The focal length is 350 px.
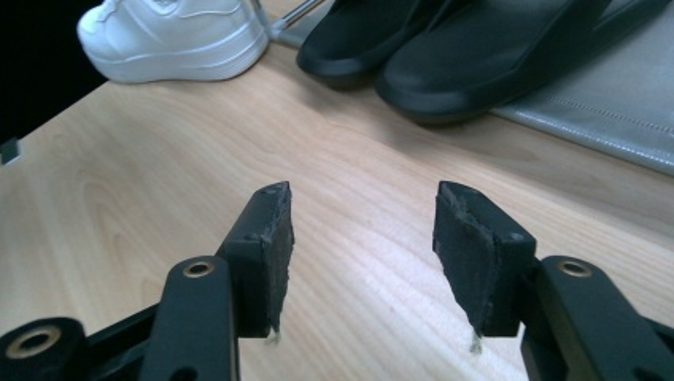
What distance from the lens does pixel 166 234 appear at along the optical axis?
256 mm

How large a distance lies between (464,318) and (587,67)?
19.9 centimetres

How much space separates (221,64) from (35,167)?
22.5cm

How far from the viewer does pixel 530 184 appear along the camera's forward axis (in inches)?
7.99

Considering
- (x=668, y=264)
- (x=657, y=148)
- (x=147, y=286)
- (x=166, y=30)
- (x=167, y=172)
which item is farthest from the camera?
(x=166, y=30)

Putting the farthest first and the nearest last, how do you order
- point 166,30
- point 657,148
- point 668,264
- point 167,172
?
point 166,30 → point 167,172 → point 657,148 → point 668,264

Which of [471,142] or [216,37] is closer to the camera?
[471,142]

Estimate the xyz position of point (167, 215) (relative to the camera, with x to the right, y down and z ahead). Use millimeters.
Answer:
(-131, 19, 268)

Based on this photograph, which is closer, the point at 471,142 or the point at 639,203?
the point at 639,203

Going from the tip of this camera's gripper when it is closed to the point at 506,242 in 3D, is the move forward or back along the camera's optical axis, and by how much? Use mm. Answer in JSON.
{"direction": "back", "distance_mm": 42}

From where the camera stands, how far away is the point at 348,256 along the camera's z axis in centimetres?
20.7

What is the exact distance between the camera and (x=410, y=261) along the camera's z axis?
0.639ft

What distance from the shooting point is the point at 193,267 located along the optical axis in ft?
0.229

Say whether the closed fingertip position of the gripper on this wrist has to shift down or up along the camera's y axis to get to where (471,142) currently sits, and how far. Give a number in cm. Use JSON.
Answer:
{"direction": "up", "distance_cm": 3.9}

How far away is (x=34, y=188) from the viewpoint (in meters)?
0.338

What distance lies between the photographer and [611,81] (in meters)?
0.227

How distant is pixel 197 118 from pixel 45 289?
18.4 cm

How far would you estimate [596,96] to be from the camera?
223mm

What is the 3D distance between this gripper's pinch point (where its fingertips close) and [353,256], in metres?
0.099

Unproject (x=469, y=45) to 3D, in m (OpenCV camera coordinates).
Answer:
(0.091, -0.099, 0.235)

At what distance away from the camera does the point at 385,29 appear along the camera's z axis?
0.271 m

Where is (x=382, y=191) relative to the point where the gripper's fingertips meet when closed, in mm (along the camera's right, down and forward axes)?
(21, -6, 115)

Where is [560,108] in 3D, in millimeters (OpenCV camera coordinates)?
(145, -53, 222)

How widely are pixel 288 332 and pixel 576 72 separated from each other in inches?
10.11

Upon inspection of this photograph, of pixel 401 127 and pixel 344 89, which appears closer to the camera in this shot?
pixel 401 127

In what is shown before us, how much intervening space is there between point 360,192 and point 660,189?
0.164 metres

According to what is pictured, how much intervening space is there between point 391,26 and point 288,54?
0.429 feet
